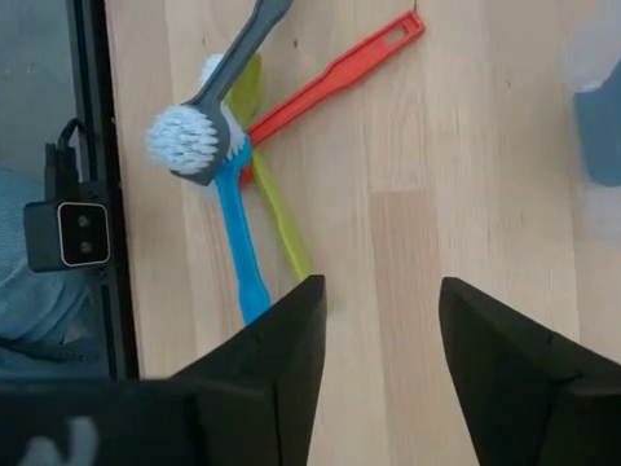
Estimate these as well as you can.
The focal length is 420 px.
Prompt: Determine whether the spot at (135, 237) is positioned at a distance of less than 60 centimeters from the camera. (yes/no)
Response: Yes.

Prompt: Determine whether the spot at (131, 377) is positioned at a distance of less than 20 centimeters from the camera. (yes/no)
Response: No.

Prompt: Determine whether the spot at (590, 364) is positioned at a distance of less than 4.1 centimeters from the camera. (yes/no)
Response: No.

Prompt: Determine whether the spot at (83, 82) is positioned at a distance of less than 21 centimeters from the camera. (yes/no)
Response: No.

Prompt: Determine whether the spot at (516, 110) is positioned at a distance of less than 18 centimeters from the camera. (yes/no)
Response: No.

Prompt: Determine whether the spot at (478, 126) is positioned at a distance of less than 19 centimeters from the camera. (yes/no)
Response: No.

